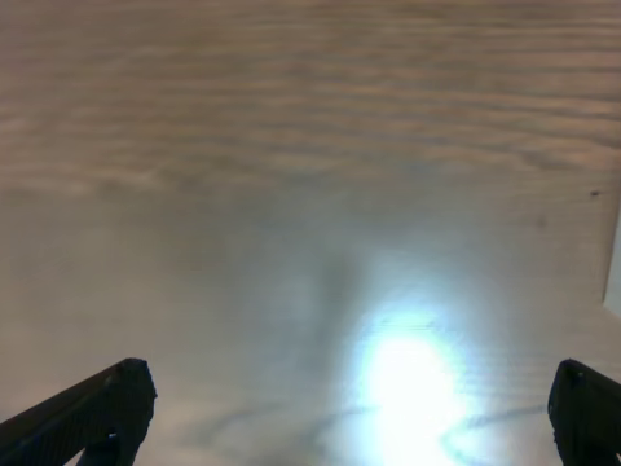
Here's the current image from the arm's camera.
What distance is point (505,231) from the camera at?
285 mm

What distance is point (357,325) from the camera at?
321 mm

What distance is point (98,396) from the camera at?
81 mm

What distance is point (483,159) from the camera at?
275 mm

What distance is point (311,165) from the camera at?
294 mm

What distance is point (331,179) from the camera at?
294 mm

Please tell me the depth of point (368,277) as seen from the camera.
309 mm

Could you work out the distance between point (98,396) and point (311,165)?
230 mm

